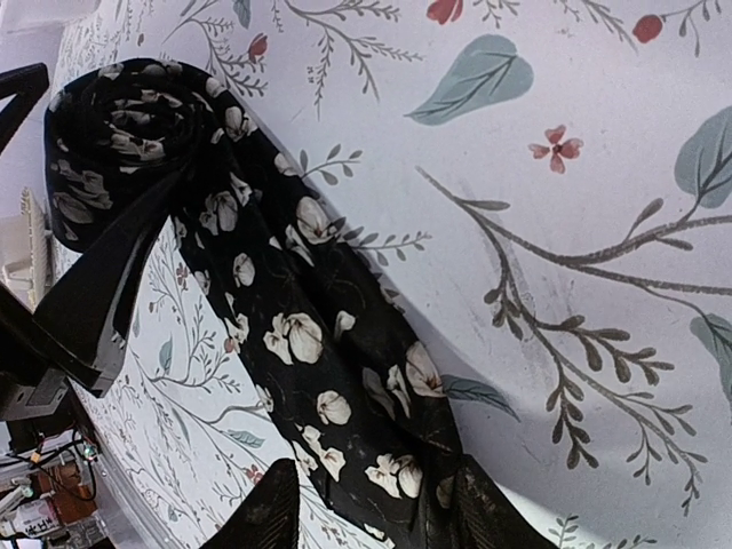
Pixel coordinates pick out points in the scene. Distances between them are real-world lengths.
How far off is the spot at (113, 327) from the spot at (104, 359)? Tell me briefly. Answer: roughly 1.8 cm
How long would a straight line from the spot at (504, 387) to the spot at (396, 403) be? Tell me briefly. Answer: roughly 2.9 cm
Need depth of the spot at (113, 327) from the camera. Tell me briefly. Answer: Depth: 11.4 cm.
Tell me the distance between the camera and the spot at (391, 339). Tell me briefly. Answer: Depth: 10.2 cm.
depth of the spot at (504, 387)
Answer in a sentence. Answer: I'd say 9.1 cm.
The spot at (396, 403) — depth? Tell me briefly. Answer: Looks like 10.2 cm.
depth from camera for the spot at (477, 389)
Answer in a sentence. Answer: It's about 9.5 cm away.
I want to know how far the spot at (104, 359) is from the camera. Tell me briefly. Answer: About 9.9 cm from the camera.
